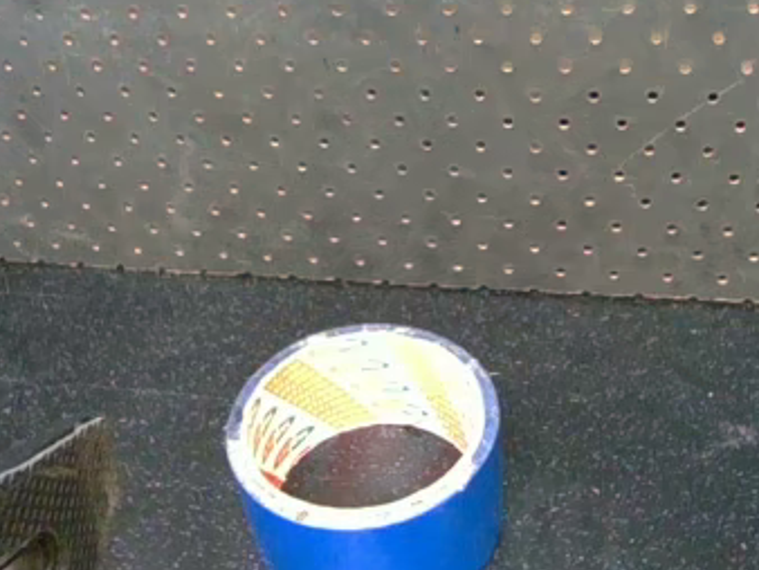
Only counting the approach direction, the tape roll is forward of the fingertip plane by 0.14 m.
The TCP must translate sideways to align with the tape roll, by 0.04 m to the left.
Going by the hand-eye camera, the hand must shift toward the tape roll down.
